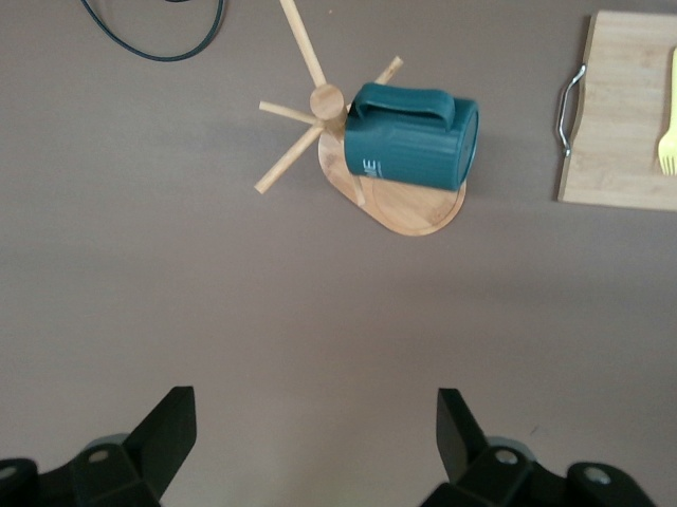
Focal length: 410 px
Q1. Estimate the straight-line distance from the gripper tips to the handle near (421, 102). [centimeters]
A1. About 23.7 centimeters.

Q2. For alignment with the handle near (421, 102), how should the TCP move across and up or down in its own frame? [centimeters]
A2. 6.9 centimeters right / 16.5 centimeters up.

